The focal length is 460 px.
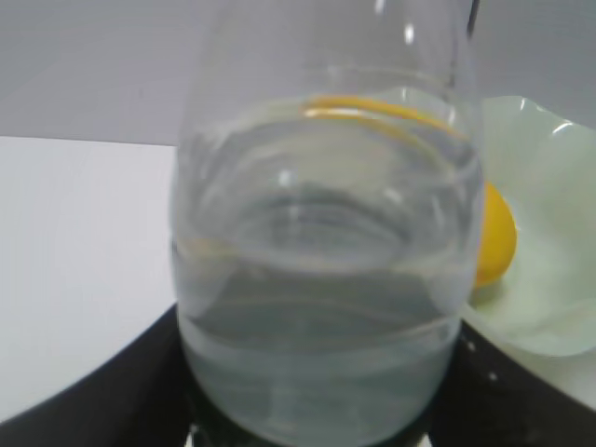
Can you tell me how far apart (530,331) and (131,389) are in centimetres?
20.4

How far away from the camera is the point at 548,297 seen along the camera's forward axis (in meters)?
0.250

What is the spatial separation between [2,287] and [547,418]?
226 millimetres

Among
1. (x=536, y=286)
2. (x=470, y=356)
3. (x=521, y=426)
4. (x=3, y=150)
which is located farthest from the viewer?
(x=3, y=150)

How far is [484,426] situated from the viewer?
0.077 m

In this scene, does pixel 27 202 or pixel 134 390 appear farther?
pixel 27 202

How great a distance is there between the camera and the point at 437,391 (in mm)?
101

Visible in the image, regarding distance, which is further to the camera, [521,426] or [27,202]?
[27,202]

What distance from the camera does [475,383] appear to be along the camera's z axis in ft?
0.265

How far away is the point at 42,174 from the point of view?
0.973ft

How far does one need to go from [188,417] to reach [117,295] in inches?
5.27

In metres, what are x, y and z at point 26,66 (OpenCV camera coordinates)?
(-0.183, -0.094, 0.306)

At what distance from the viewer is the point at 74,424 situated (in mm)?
65

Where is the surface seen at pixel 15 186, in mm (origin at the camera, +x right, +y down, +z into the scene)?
(-174, -13, 280)

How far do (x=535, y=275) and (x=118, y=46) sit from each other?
296mm

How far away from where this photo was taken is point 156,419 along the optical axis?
85 millimetres

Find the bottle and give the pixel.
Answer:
(326, 262)

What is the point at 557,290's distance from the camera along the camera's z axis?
0.833ft
